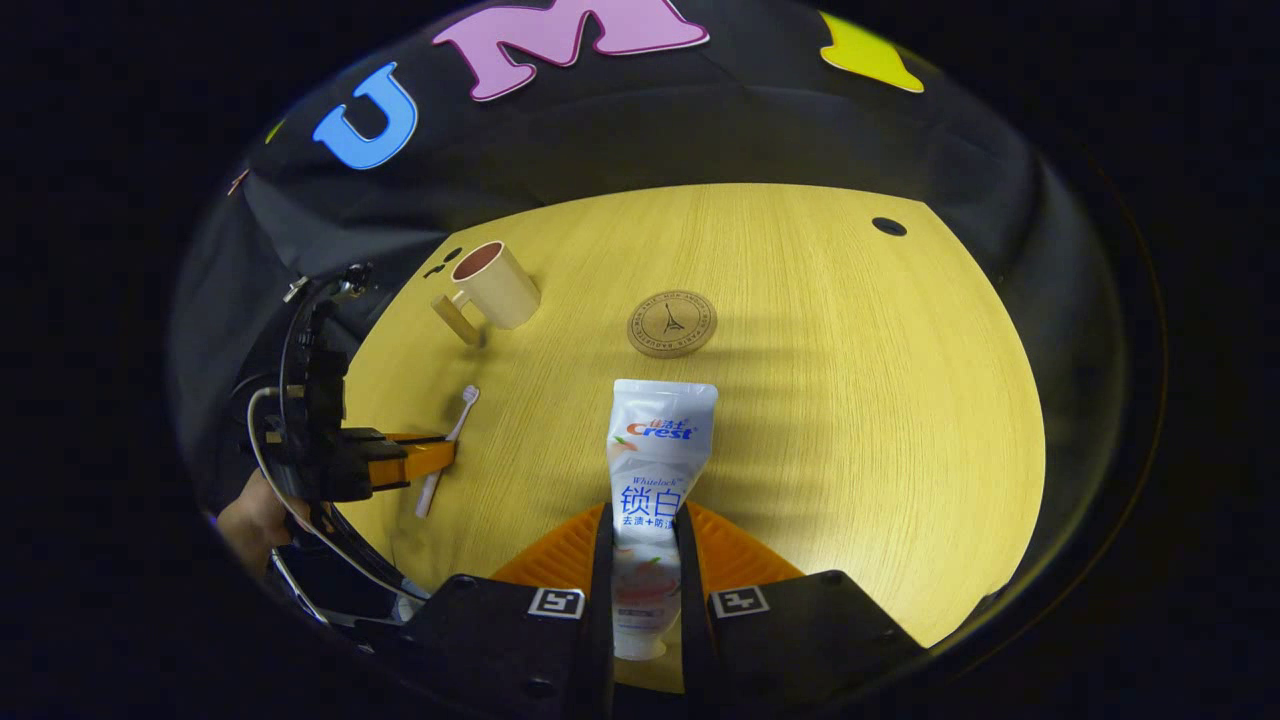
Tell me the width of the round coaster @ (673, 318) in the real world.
9.1 cm

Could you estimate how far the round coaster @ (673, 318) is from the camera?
32.8 cm

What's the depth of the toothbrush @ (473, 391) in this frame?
33.5 cm

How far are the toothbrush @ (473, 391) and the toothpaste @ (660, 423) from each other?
28.1 cm

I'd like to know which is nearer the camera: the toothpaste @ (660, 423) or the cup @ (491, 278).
the toothpaste

